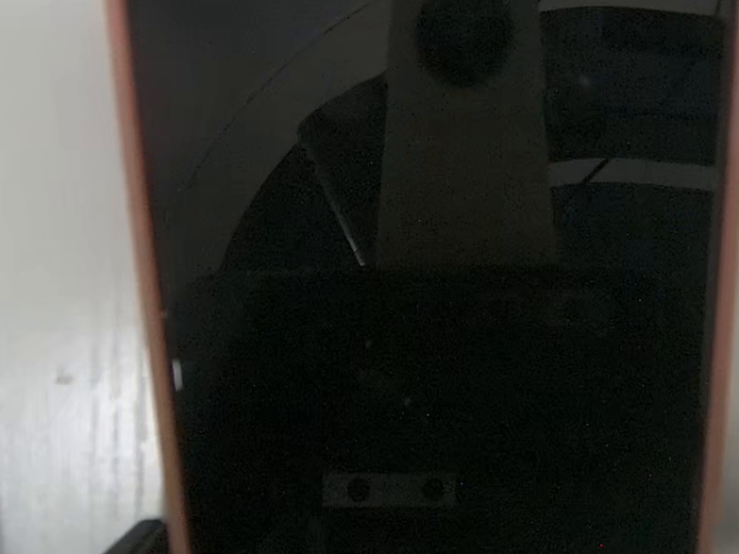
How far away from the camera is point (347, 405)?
0.296 feet

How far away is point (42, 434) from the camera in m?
0.106

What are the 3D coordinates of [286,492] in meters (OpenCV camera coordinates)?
(-0.011, 0.027, 0.095)

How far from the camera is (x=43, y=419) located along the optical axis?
0.105 m

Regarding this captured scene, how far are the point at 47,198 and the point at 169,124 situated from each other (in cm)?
2.5

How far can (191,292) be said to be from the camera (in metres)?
0.087

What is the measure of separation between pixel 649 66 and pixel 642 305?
0.096ft

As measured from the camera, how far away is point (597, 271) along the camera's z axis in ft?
0.264

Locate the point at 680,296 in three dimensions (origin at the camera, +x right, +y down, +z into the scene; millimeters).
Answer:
(42, 2, 80)

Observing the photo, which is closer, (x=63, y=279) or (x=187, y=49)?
(x=187, y=49)

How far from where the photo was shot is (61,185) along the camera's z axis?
0.304ft

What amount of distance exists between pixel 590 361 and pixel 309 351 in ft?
0.124

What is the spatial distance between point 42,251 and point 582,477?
8.1cm

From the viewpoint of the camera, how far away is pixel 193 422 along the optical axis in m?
0.093

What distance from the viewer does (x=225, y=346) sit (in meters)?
0.089

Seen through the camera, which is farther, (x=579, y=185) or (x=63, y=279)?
(x=63, y=279)

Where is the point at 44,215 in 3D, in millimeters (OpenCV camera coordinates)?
(-44, -9, 94)

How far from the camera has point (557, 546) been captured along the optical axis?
0.093 meters

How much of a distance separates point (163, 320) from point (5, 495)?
0.139 feet
